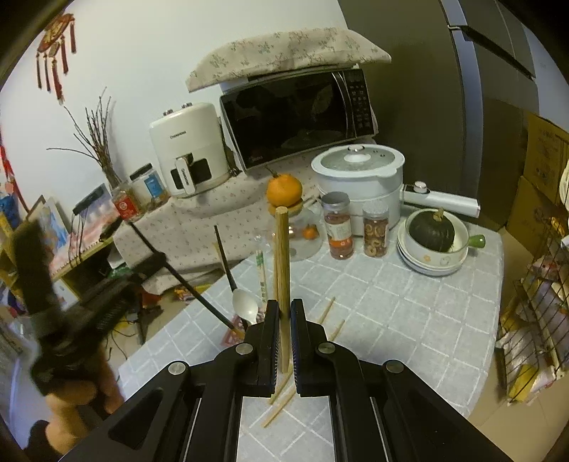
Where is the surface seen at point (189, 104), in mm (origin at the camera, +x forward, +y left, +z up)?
(541, 311, 468)

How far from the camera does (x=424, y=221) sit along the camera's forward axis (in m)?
0.365

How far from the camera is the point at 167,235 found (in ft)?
2.270

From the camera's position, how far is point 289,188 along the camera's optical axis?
17.73 inches

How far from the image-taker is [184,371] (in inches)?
2.49

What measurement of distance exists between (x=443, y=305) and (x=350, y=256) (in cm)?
24.2

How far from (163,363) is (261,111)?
674mm

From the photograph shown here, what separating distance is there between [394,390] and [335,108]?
68.6 centimetres

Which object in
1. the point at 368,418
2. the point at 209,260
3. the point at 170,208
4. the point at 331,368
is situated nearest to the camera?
the point at 368,418

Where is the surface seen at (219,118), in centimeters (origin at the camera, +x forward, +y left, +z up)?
(62.1, 22.3, 44.7)

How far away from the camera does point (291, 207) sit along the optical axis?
0.476 metres

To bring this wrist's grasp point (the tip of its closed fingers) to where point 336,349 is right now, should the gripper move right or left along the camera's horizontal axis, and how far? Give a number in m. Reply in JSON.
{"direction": "right", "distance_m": 0.019}

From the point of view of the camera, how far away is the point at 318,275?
478mm

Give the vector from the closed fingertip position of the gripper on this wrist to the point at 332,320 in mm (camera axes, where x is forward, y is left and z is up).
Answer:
(256, -85, -94)

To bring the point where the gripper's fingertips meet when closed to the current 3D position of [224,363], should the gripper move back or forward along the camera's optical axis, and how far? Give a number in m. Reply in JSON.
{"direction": "back", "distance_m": 0.058}

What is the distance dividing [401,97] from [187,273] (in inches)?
40.67

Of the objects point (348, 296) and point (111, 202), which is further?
point (111, 202)

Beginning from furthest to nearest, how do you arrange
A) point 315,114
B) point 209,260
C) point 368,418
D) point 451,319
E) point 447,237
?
point 209,260, point 315,114, point 447,237, point 451,319, point 368,418

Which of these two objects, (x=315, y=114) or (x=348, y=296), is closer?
(x=348, y=296)

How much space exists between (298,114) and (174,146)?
381 mm

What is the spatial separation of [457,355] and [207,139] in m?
0.821

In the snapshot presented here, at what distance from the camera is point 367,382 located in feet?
0.213

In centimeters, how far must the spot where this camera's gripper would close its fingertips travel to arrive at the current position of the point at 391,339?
28.8

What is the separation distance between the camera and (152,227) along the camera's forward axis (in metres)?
0.664

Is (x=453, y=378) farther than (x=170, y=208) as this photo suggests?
No

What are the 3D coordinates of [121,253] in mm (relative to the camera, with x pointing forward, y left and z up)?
(662, 627, -15)

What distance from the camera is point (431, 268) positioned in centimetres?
35.9
